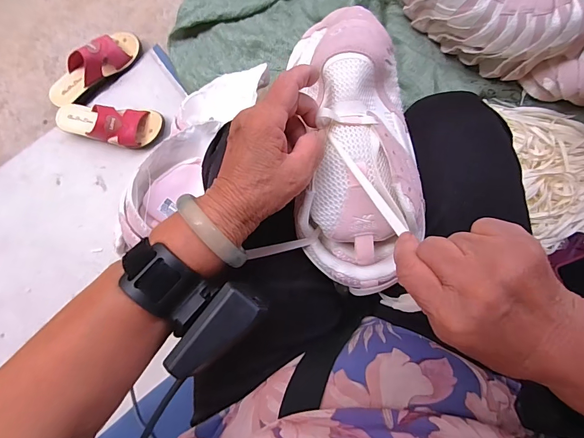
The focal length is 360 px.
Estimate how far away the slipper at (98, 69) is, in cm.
81.0
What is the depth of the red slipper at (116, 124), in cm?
78.5
